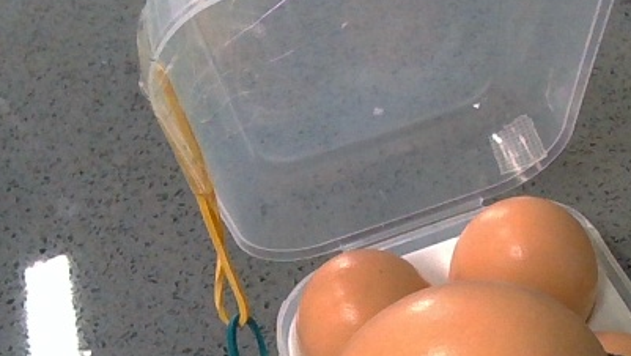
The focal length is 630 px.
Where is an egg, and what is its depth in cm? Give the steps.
Location: (527, 243)
Opposite edges: (464, 229), (597, 269)
Size in pixels = √((597 − 464)² + (269 − 229)²) = 139 px
True size ≈ 3.8 cm
Depth = focal length × true size / size in pixels = 630 × 3.8 / 139 = 17.2 cm
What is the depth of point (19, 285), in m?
0.252
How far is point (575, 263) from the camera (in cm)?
16.8
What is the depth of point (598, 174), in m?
0.255
